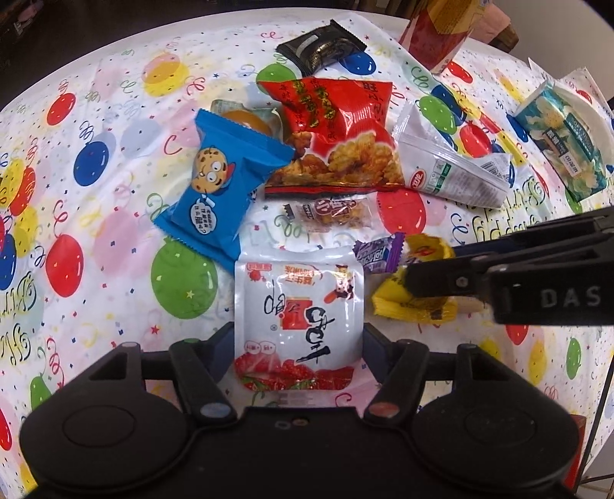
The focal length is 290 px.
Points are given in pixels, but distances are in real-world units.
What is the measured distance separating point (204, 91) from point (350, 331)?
22.5 centimetres

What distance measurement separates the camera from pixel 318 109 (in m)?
0.162

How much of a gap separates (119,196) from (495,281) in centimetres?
23.3

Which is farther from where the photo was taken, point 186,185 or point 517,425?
point 186,185

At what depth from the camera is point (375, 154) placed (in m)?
0.173

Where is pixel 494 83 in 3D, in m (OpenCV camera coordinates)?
(0.284, -0.262, 0.288)

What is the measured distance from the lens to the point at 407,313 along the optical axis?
159mm

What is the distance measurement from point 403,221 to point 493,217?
0.105 metres

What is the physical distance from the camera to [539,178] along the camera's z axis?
255 mm

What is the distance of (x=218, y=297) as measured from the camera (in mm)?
175

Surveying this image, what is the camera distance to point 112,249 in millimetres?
170

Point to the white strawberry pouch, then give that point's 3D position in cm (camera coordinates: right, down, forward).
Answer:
(298, 315), at (-0.1, 2.8, 14.4)

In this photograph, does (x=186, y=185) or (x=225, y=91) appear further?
(x=225, y=91)

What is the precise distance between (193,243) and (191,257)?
1.0 cm

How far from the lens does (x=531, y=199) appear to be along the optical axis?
235 millimetres

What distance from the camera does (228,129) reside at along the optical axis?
14.8cm

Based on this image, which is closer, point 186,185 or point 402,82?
point 186,185

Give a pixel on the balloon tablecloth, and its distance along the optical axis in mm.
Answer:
(96, 238), 170 mm

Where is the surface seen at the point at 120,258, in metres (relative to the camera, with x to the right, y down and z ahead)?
(-0.125, -0.002, 0.170)
